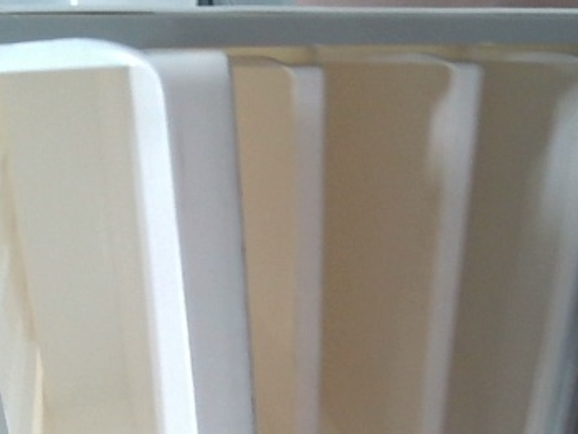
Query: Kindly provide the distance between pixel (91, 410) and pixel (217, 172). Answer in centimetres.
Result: 29.1
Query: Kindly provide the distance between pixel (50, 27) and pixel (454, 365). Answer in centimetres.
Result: 24.7
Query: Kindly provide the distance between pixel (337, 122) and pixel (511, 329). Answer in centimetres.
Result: 15.3
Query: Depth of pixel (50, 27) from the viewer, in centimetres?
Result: 20.4
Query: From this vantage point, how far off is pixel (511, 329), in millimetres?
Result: 332
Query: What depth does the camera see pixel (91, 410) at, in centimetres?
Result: 36.5
